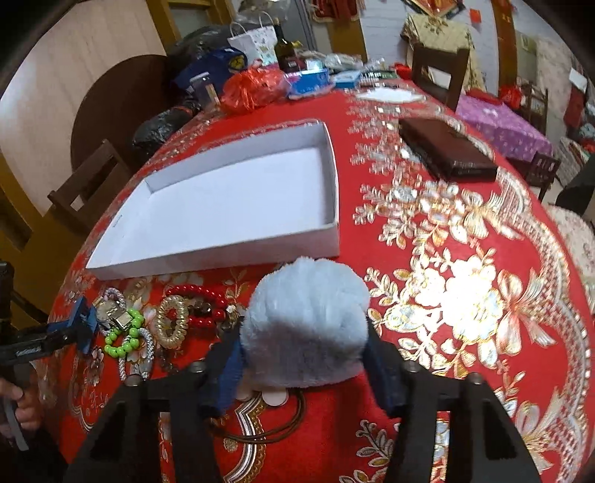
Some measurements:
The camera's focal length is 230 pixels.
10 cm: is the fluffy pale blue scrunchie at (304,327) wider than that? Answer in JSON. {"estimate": false}
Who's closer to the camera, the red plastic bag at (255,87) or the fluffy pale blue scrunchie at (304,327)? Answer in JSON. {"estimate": "fluffy pale blue scrunchie"}
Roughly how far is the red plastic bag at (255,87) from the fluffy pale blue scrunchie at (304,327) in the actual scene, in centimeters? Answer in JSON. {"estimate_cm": 68.3}
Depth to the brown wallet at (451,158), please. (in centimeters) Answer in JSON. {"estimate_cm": 19.3}
